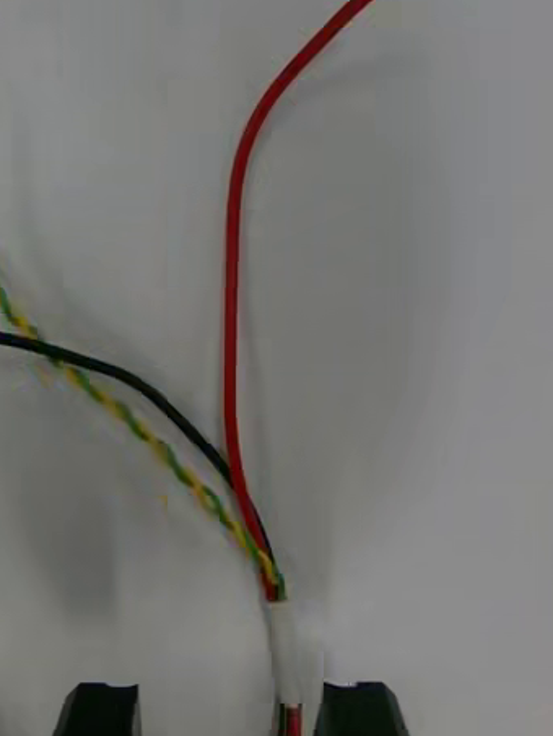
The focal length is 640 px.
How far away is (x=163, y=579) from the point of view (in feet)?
0.370

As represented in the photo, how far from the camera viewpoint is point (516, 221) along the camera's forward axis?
0.103 m

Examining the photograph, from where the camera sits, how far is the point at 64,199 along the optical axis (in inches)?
3.75

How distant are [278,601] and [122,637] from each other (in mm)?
30

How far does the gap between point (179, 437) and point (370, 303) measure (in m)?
0.038

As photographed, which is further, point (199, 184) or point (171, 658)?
point (171, 658)

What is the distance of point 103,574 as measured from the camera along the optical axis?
0.366 ft

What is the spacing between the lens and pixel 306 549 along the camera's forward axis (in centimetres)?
11.4

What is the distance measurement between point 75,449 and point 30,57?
2.35 inches

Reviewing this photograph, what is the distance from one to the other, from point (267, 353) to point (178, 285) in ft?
0.059

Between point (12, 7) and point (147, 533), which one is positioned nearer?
point (12, 7)

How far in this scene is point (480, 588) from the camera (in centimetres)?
11.9

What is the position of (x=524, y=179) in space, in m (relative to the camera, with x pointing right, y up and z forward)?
(0.038, 0.029, 0.101)

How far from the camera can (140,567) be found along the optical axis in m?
0.112

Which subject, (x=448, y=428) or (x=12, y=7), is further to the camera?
(x=448, y=428)

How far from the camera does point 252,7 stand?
9.1 centimetres

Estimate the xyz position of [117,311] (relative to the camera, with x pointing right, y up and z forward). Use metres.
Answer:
(-0.025, 0.009, 0.100)

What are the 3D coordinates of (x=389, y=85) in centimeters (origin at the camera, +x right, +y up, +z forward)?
(1.6, 4.1, 9.6)

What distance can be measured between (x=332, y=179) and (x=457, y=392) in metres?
0.040

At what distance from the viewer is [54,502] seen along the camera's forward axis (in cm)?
10.7

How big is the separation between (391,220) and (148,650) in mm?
87
